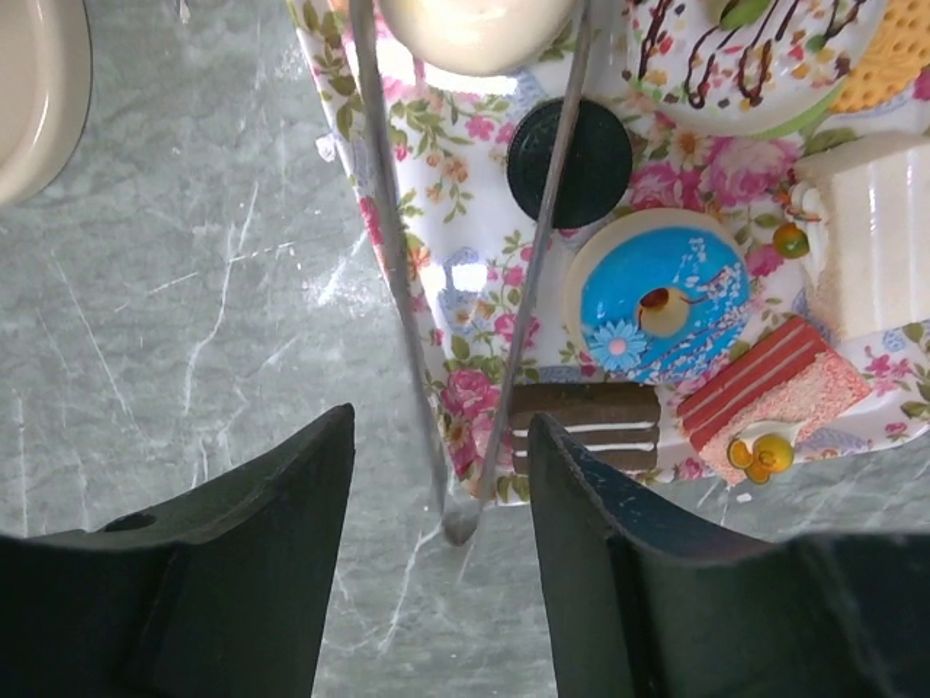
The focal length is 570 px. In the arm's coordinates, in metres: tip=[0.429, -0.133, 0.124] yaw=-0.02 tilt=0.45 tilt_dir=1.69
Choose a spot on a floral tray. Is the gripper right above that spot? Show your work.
Floral tray: pixel (470, 236)
Going straight down, the gripper lands at: (469, 290)
Gap right in the picture: about 0.001 m
Gap up in the picture: about 0.023 m
Picture right, in the arm's axes = (cos(yaw), sin(yaw)) = (cos(-0.02), sin(-0.02)) = (1.000, -0.020)
Picture up, in the arm's axes = (-sin(yaw), cos(yaw)) = (0.020, 1.000)
Move = gap right * picture right + gap up * picture up = 0.001 * (1.000, -0.020) + 0.023 * (0.020, 1.000) = (0.001, 0.023) m
Target = tip + move = (0.429, -0.133) + (0.001, 0.023) = (0.430, -0.110) m
Length of the move = sqrt(0.001^2 + 0.023^2) = 0.023 m
Lined up (within 0.02 m)? 0.023 >= 0.02, so no
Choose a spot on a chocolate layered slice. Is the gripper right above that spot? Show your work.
Chocolate layered slice: pixel (612, 418)
Going straight down, the gripper lands at: (469, 290)
Gap right in the picture: about 0.063 m
Gap up in the picture: about -0.047 m
Picture right, in the arm's axes = (cos(yaw), sin(yaw)) = (cos(-0.02), sin(-0.02)) = (1.000, -0.020)
Picture up, in the arm's axes = (-sin(yaw), cos(yaw)) = (0.020, 1.000)
Move = gap right * picture right + gap up * picture up = 0.063 * (1.000, -0.020) + (-0.047) * (0.020, 1.000) = (0.062, -0.048) m
Target = tip + move = (0.429, -0.133) + (0.062, -0.048) = (0.491, -0.181) m
Length of the move = sqrt(0.062^2 + (-0.048)^2) = 0.078 m
Lined up (within 0.02 m)? 0.078 >= 0.02, so no
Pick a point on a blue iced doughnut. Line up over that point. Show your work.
Blue iced doughnut: pixel (657, 287)
Going straight down, the gripper lands at: (469, 290)
Gap right in the picture: about 0.071 m
Gap up in the picture: about 0.014 m
Picture right, in the arm's axes = (cos(yaw), sin(yaw)) = (cos(-0.02), sin(-0.02)) = (1.000, -0.020)
Picture up, in the arm's axes = (-sin(yaw), cos(yaw)) = (0.020, 1.000)
Move = gap right * picture right + gap up * picture up = 0.071 * (1.000, -0.020) + 0.014 * (0.020, 1.000) = (0.071, 0.013) m
Target = tip + move = (0.429, -0.133) + (0.071, 0.013) = (0.500, -0.120) m
Length of the move = sqrt(0.071^2 + 0.013^2) = 0.072 m
Lined up before the move (within 0.02 m)? 0.072 >= 0.02, so no
